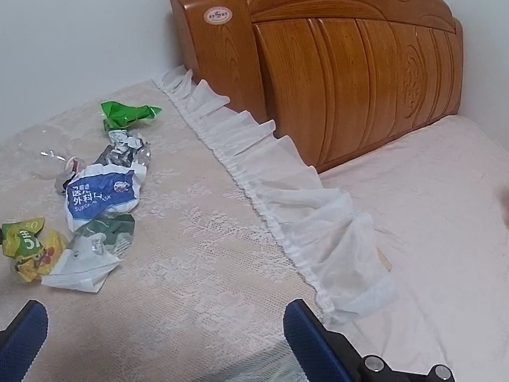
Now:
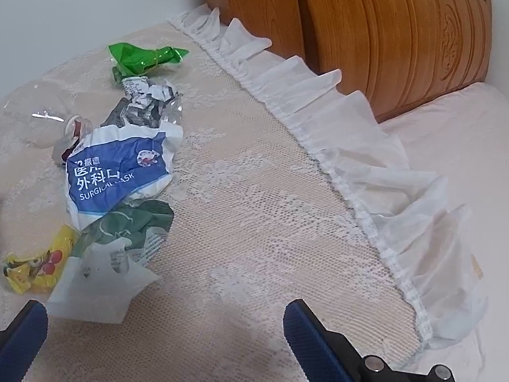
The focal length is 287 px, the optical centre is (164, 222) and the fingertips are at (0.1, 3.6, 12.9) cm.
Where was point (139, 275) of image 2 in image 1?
[111, 258]
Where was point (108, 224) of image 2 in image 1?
[92, 226]
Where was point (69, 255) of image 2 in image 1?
[63, 249]
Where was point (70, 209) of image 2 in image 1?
[67, 218]
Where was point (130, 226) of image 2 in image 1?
[107, 230]
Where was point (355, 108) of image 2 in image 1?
[284, 149]
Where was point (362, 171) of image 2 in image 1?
[275, 194]
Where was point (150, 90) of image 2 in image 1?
[127, 140]
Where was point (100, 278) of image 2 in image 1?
[84, 257]
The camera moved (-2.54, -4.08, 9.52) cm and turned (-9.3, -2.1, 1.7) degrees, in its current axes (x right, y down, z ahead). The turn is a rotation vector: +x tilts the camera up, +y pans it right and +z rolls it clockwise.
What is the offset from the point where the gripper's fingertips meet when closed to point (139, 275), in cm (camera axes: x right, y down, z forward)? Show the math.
In image 1: (111, 258)
Lens distortion: small
With the camera's turn undone = (111, 258) rotated by (9.3, 2.1, -1.7) degrees = (123, 213)
Shift in y = 213 - 275 = -62 px
Pixels from centre = 213 - 222 = -9 px
Depth = (focal length * move down - pixels from centre * move ahead) / shift = (287 * (-4.08) - (-9) * 9.52) / (-62) = (-1170.96 - (-85.68)) / (-62) = -1085.28 / (-62) = 17.5 cm
Right of the camera = (x - centre x) * depth / focal length = (139 - 164) * 17.5 / 287 = -1.5 cm
Down from the camera = (y - centre y) * depth / focal length = (275 - 222) * 17.5 / 287 = 3.2 cm
Offset = (right, down, depth) - fingertips = (-1.5, 3.2, 17.5) - (0.1, 3.6, 12.9) = (-1.6, -0.4, 4.6) cm
Would the fingertips close on that exact spot? no
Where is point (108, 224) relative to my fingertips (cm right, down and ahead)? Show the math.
In image 1: (92, 226)
Lens distortion: small
With the camera's turn undone = (92, 226) rotated by (9.3, 2.1, -1.7) degrees = (102, 181)
Shift in y = 181 - 224 = -43 px
Pixels from centre = 181 - 222 = -41 px
Depth = (focal length * move down - pixels from centre * move ahead) / shift = (287 * (-4.08) - (-41) * 9.52) / (-43) = (-1170.96 - (-390.32)) / (-43) = -780.64 / (-43) = 18.2 cm
Right of the camera = (x - centre x) * depth / focal length = (108 - 164) * 18.2 / 287 = -3.6 cm
Down from the camera = (y - centre y) * depth / focal length = (224 - 222) * 18.2 / 287 = 0.1 cm
Offset = (right, down, depth) - fingertips = (-3.6, 0.1, 18.2) - (0.1, 3.6, 12.9) = (-3.7, -3.5, 5.3) cm
Would the fingertips close on that exact spot? no
